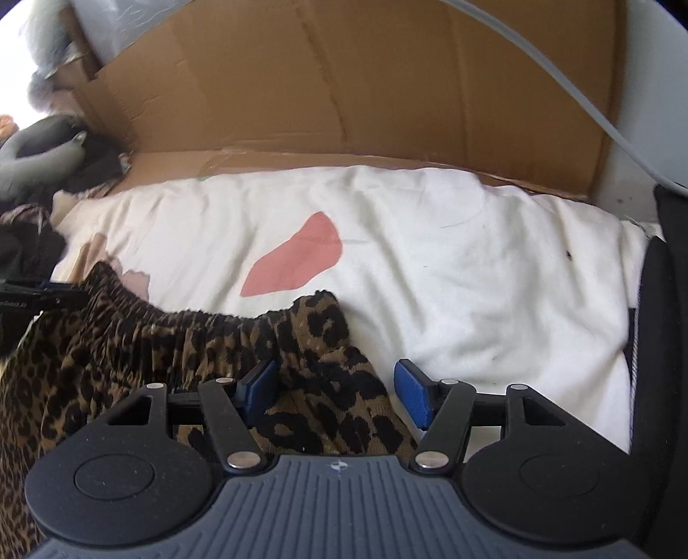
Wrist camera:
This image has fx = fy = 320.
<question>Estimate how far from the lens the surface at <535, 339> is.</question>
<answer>about 13.5 cm</answer>
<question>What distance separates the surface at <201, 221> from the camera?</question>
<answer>about 26.4 cm</answer>
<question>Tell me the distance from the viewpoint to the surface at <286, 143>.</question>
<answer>about 32.1 cm</answer>
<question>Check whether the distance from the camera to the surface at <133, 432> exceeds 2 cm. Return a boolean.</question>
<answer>true</answer>
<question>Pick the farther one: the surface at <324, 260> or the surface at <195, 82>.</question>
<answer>the surface at <195, 82></answer>
